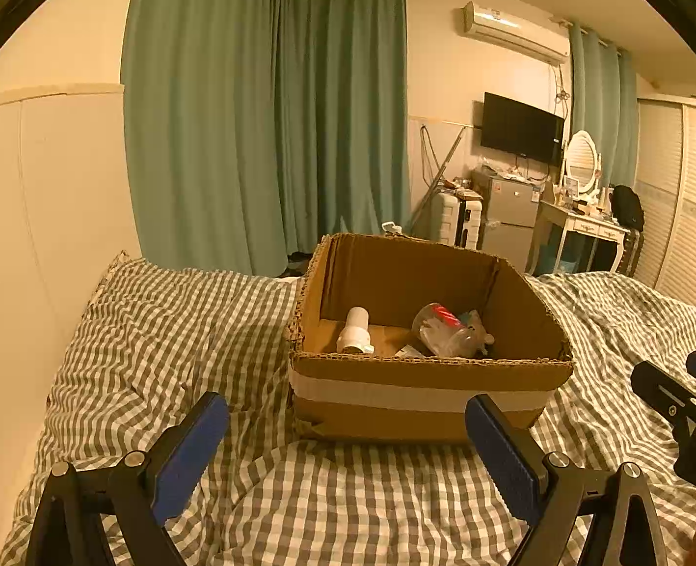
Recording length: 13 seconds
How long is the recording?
The recording is 13 seconds long.
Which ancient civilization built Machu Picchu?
The Inca
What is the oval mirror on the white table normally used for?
Looking at your reflection
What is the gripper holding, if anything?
The gripper isn't holding anything.
Check: the spot at pixel (x=387, y=77) nearer than 390cm to camera?
yes
For this image, determine the depth of the spot at pixel (x=601, y=346). (in centimetres) Digits only.
39.8
Identify the one closer to the camera: the spot at pixel (x=490, y=520) or the spot at pixel (x=267, y=162).
spot at pixel (x=490, y=520)
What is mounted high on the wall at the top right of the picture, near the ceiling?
An air conditioner
